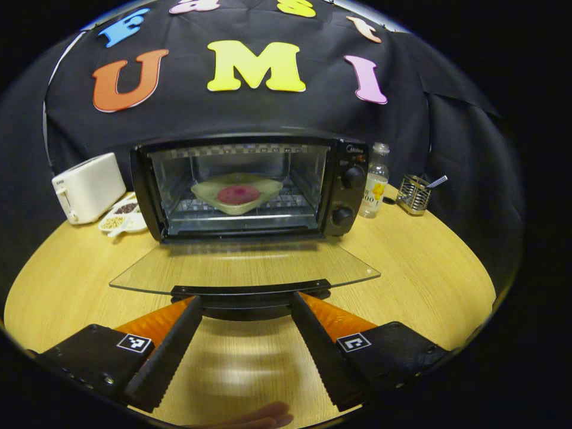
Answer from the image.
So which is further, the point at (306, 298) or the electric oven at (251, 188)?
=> electric oven at (251, 188)
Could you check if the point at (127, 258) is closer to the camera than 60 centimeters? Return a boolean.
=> true
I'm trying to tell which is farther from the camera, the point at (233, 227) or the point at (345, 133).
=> point at (345, 133)
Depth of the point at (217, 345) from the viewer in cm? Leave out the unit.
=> 15.0
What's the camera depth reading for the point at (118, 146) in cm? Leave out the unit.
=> 43.9
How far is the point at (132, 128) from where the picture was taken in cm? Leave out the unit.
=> 43.5
